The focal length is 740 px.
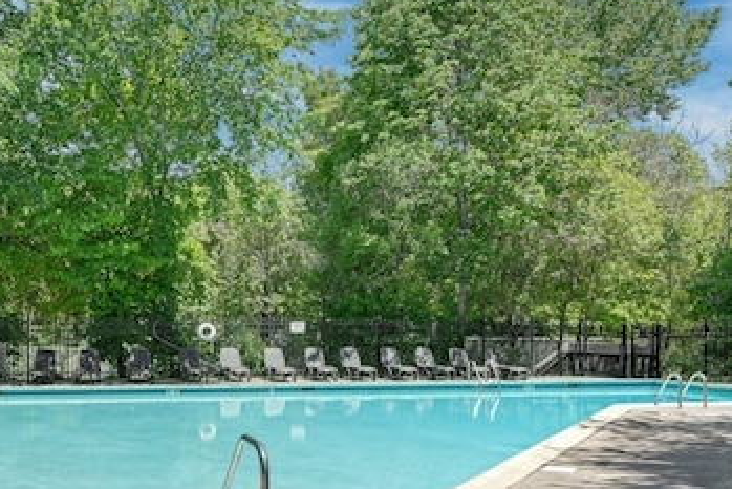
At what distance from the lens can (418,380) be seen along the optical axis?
807 inches

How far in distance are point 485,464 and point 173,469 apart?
4292 millimetres

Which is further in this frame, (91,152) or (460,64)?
(460,64)

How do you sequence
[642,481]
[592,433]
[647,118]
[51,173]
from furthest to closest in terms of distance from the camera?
[647,118]
[51,173]
[592,433]
[642,481]

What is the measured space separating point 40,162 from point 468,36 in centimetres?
1367

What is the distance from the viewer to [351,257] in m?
24.9

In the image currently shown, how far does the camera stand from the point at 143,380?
59.6 feet

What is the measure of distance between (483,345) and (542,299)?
3.54 metres

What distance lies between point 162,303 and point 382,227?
8157 mm

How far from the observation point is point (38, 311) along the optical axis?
2191 centimetres

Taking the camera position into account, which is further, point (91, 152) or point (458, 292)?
point (458, 292)

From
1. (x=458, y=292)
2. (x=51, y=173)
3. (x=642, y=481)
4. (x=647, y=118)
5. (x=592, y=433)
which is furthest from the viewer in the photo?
(x=647, y=118)

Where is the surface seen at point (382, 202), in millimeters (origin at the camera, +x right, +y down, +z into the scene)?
(448, -1288, 24213)

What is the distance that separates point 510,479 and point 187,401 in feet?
35.7

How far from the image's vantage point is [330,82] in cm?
3568

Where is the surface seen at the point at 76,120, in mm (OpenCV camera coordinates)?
(-7528, -3238, 18852)

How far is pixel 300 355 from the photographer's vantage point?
22.1 metres

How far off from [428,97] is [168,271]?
9.93 m

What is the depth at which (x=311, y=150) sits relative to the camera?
2980 centimetres

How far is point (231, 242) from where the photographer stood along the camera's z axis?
96.6 ft

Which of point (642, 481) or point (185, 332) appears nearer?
point (642, 481)

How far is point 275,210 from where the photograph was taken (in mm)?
21080

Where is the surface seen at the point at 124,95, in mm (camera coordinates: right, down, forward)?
(-6454, -3980, 19603)
